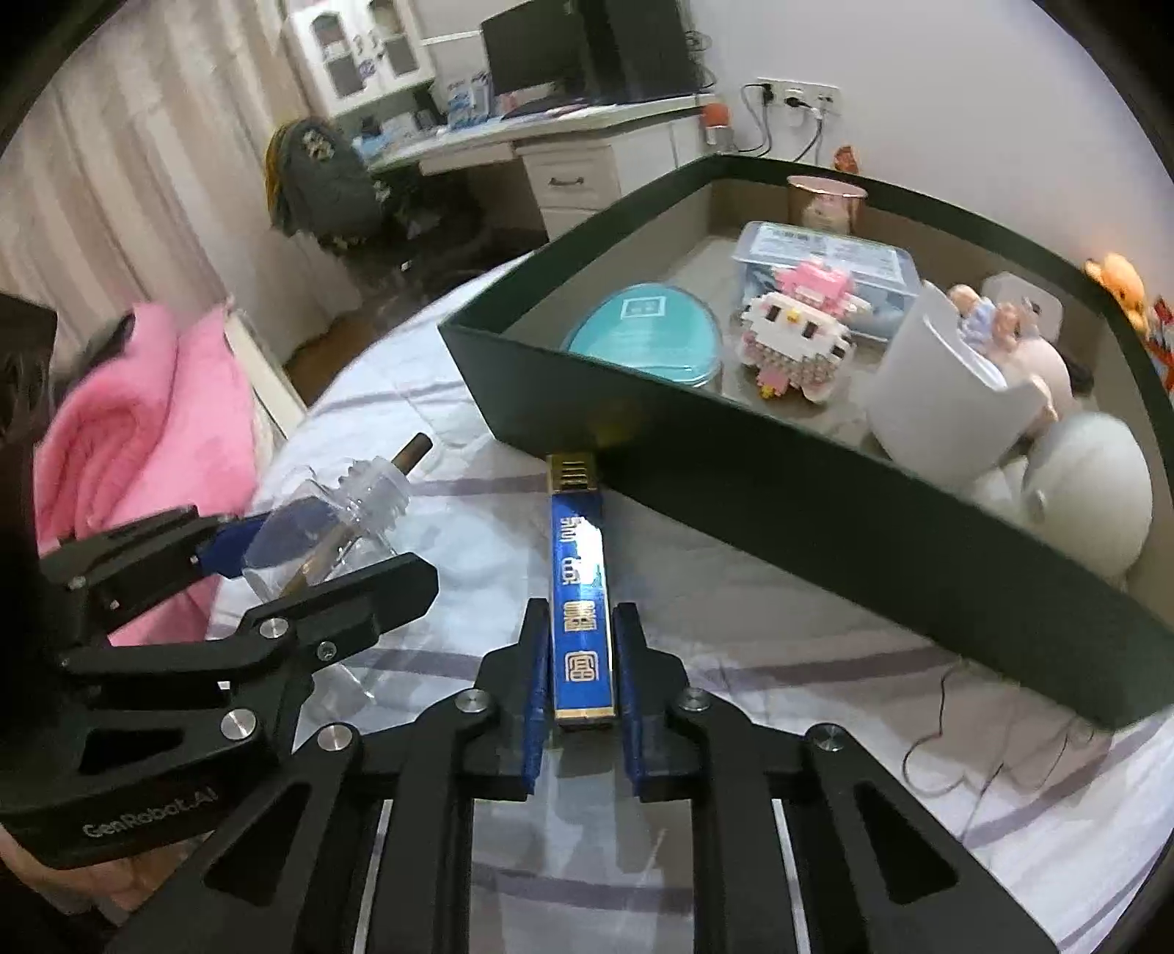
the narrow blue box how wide 0.5 inches
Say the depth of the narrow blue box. 4.3 inches
